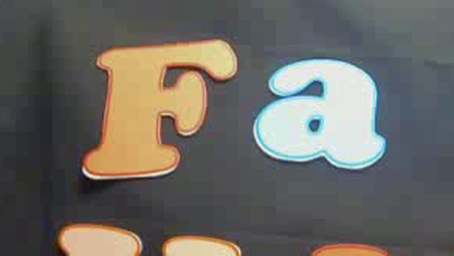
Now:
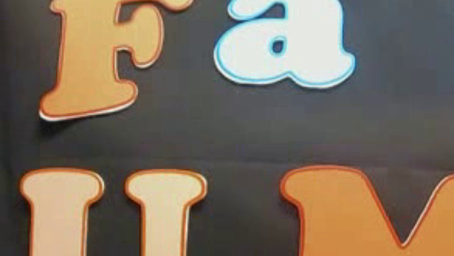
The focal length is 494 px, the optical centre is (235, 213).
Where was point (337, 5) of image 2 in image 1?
[371, 87]
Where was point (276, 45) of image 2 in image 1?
[313, 123]
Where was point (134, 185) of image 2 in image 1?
[171, 249]
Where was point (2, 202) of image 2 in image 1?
[38, 250]
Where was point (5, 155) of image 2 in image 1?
[44, 206]
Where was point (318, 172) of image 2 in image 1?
[345, 250]
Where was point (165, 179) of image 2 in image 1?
[201, 246]
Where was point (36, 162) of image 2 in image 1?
[76, 216]
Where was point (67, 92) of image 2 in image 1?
[110, 152]
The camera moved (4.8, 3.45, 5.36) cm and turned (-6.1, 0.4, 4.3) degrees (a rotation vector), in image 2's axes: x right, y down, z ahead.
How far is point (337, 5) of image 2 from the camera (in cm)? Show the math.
Match in image 1: (371, 87)
Lens distortion: too large to triangulate
Depth ≈ 79.2 cm
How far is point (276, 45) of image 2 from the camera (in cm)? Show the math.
Match in image 1: (313, 123)
Lens distortion: too large to triangulate
Depth ≈ 78.9 cm
